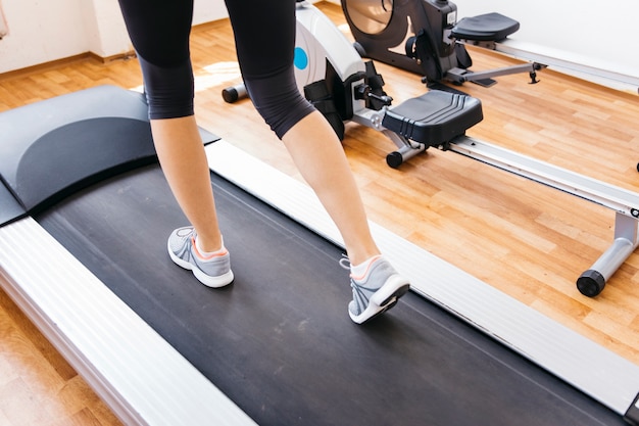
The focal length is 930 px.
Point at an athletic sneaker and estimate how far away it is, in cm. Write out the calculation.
Pixel: (375, 290)
Edge pixels: (351, 319), (393, 268)
Span in the image = sqrt((393 - 351)**2 + (319 - 268)**2) = 66 px
Actual span ~ 16.8 cm
Depth = focal length * actual span / span in the image = 930 * 16.8 / 66 = 236.7 cm
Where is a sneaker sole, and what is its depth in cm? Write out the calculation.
Pixel: (201, 274)
Edge pixels: (168, 254), (228, 284)
Span in the image = sqrt((228 - 168)**2 + (284 - 254)**2) = 67 px
Actual span ~ 18.9 cm
Depth = focal length * actual span / span in the image = 930 * 18.9 / 67 = 262.3 cm
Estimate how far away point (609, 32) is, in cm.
426.9
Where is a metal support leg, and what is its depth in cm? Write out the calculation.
Pixel: (610, 256)
Edge pixels: (585, 294), (635, 219)
Span in the image = sqrt((635 - 585)**2 + (294 - 219)**2) = 90 px
Actual span ~ 28.6 cm
Depth = focal length * actual span / span in the image = 930 * 28.6 / 90 = 295.5 cm
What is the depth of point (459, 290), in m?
2.690
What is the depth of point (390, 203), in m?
3.329
